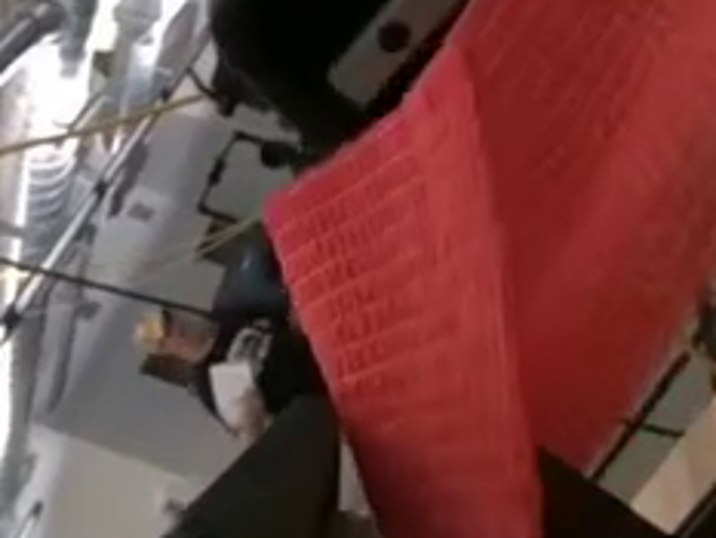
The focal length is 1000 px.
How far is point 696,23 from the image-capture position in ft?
0.337

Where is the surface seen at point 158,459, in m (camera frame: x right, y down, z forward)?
(-1.067, 1.011, 5.238)

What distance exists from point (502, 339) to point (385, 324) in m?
0.012

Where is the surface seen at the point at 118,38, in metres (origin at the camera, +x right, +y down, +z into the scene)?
(-1.192, -1.140, 4.853)

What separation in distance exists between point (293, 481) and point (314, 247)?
30 millimetres

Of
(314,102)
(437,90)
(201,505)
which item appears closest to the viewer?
(201,505)

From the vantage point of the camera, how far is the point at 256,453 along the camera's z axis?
85mm

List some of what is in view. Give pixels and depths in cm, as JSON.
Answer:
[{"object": "strip", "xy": [653, 66], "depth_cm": 10.3}]

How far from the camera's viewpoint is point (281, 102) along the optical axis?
186 millimetres

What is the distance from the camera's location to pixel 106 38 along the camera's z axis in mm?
4829

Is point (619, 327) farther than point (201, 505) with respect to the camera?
Yes

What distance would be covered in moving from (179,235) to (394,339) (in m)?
5.324

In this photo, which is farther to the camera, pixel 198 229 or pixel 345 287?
pixel 198 229

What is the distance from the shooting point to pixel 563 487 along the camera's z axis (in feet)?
0.262

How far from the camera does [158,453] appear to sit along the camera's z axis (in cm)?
524.4

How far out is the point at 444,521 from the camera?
0.294 feet

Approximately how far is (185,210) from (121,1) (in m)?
1.177

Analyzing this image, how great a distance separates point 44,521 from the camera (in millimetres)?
5152
